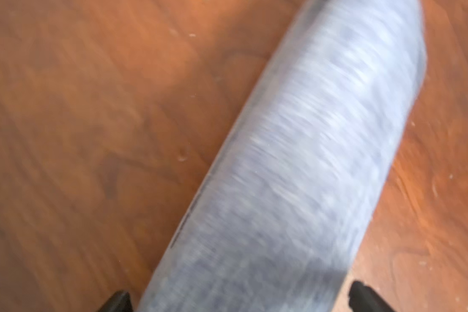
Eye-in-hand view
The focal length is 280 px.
Question: Need depth of the case near x=307, y=138 from the camera. Give it in mm.
Answer: 88 mm

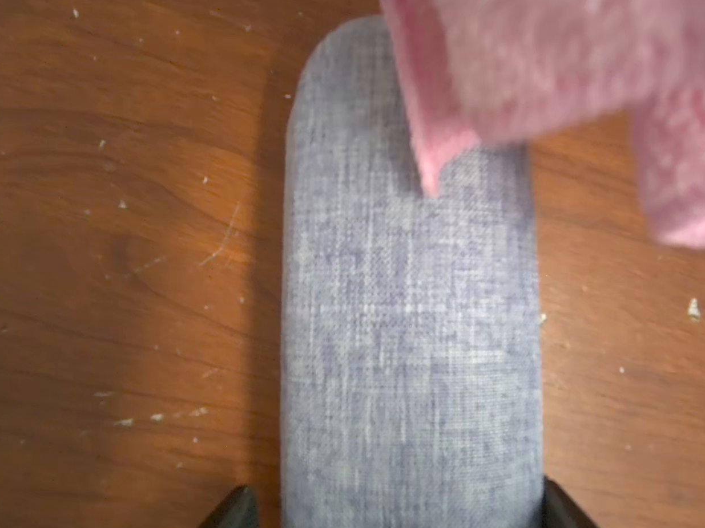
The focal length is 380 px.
Question: Need depth of the eyeglass case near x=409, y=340 from the camera. Give it in mm.
Answer: 79 mm

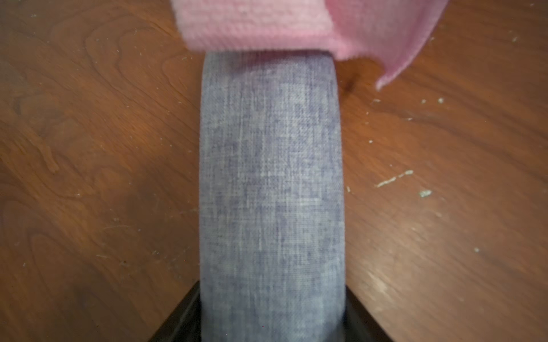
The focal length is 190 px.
Question: Need depth of the case near x=271, y=192 from the camera. Give it in mm.
Answer: 68 mm

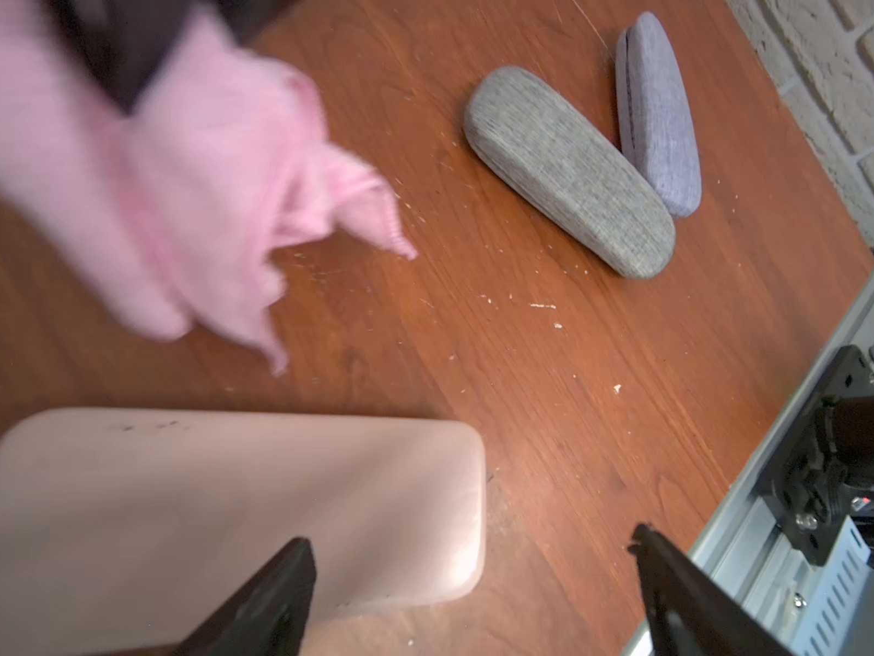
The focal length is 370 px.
Question: Need depth of the lavender case near x=658, y=107 from the camera. Give it in mm.
Answer: 266 mm

